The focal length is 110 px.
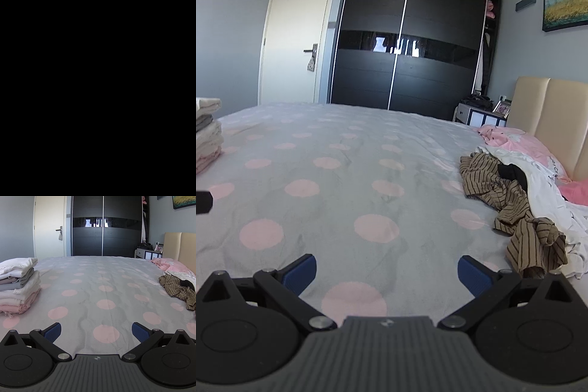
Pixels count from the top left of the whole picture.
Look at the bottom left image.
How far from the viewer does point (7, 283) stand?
0.310 meters

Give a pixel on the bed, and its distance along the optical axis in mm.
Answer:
(105, 280), 695 mm

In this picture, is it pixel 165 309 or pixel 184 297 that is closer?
pixel 165 309

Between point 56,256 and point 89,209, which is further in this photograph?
point 56,256

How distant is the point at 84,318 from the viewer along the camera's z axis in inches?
14.39

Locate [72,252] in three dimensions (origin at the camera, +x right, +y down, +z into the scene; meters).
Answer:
(-0.604, -0.987, 2.546)

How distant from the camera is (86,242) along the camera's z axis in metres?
2.431

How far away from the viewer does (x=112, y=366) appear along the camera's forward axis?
0.052m

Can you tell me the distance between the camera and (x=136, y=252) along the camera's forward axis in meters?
2.198

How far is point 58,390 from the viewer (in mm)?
34

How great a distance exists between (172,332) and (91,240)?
8.335 ft

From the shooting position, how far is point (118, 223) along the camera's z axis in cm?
219.2

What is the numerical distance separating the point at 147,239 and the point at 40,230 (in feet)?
8.561

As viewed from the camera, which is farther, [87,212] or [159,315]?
[87,212]

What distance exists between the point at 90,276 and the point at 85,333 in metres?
0.516

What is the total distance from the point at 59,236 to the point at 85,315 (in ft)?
8.321

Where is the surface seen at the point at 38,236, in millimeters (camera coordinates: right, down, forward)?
(-1469, -1441, 2263)

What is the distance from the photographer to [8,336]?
69 mm
